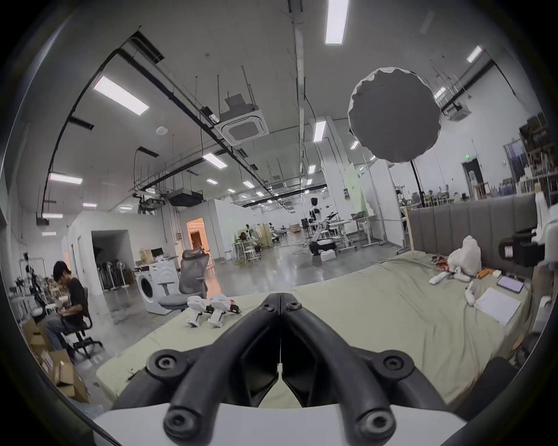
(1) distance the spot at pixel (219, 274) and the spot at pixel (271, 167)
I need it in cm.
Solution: 572.0 cm
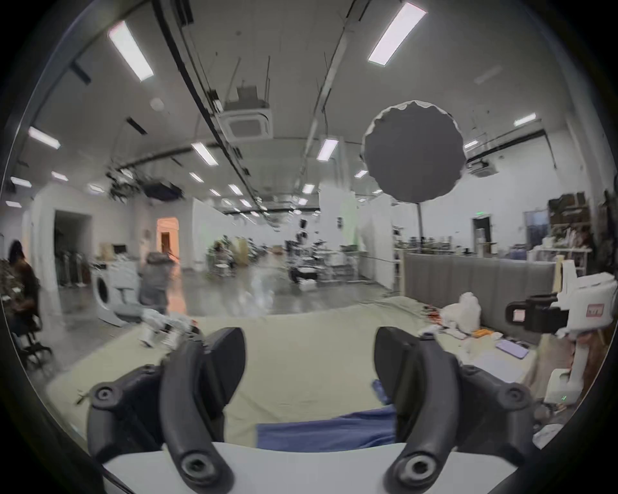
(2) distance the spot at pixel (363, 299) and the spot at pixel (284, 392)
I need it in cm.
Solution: 254.6 cm
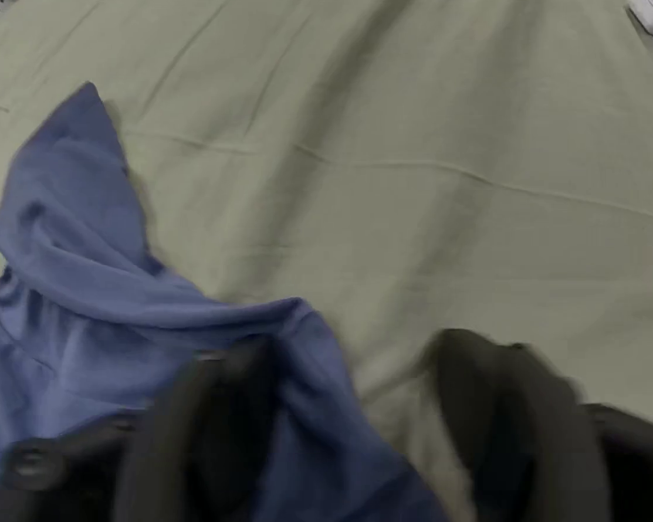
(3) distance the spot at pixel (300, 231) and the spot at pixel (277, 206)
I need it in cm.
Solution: 1.5 cm
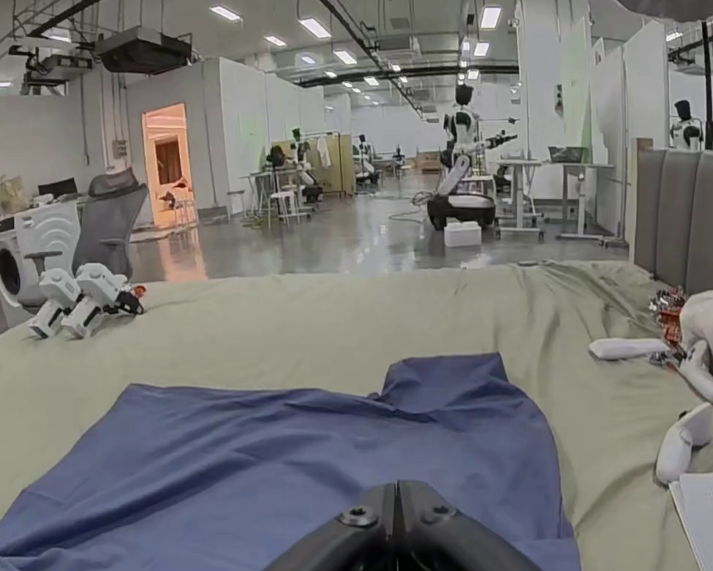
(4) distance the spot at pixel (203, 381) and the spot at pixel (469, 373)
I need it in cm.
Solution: 44.9 cm
